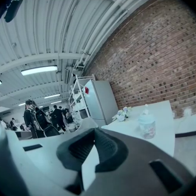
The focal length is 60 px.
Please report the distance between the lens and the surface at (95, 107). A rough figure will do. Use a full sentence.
From where the picture was taken, the surface at (95, 107) is about 122 centimeters away.
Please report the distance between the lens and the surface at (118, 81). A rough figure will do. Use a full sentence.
From where the picture was taken, the surface at (118, 81) is about 133 centimeters away.
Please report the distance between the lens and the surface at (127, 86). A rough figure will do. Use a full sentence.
From where the picture was taken, the surface at (127, 86) is about 119 centimeters away.
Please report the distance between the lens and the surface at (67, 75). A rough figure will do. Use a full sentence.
From where the picture was taken, the surface at (67, 75) is about 230 centimeters away.
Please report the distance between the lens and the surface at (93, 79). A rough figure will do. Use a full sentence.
From where the picture was taken, the surface at (93, 79) is about 191 centimeters away.
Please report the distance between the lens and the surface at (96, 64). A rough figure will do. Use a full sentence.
From where the picture was taken, the surface at (96, 64) is about 178 centimeters away.
